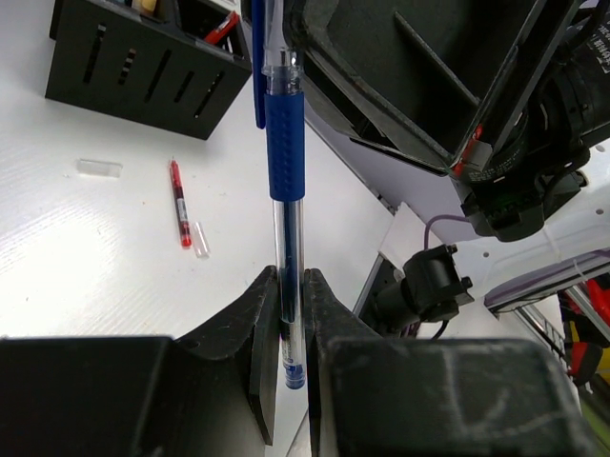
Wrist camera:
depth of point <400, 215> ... 74 cm.
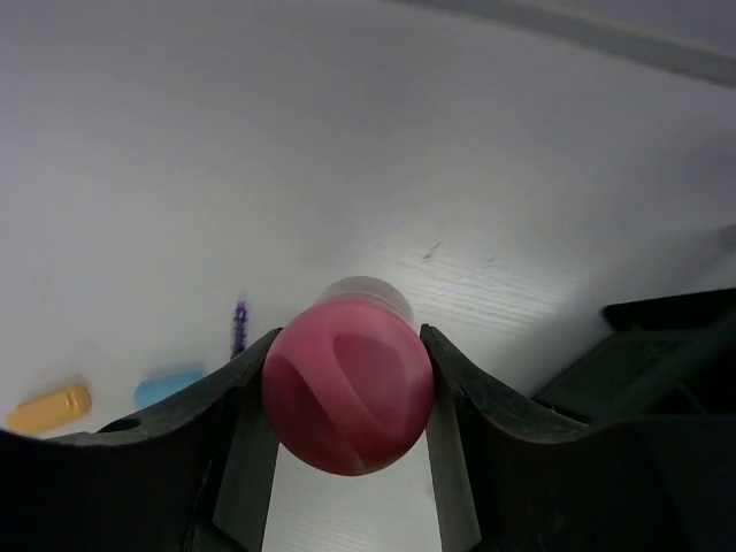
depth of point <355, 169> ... 32 cm.
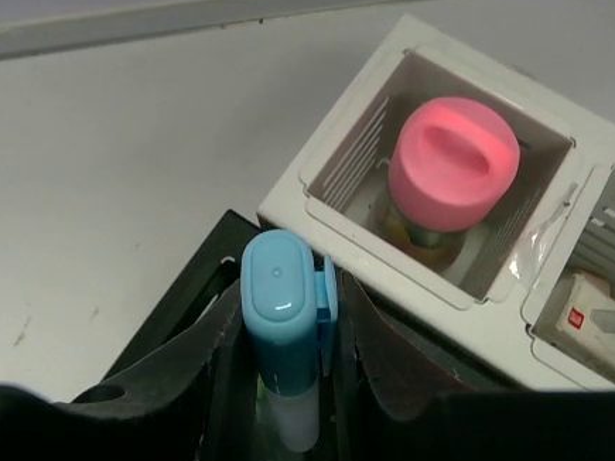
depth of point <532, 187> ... 22 cm.
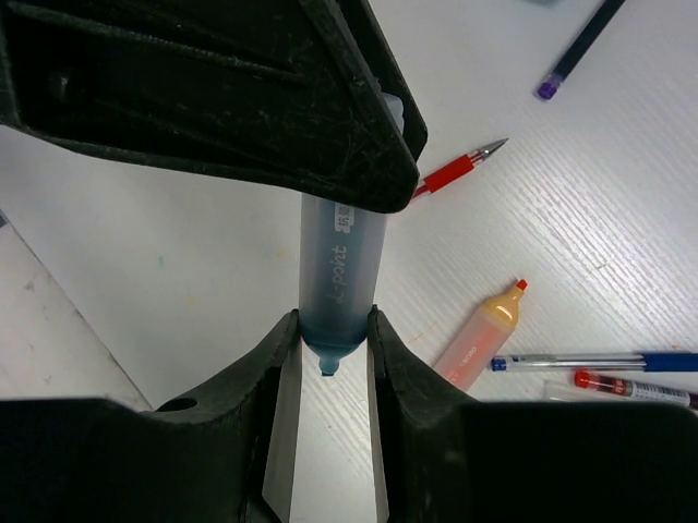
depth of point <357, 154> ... 9 cm.
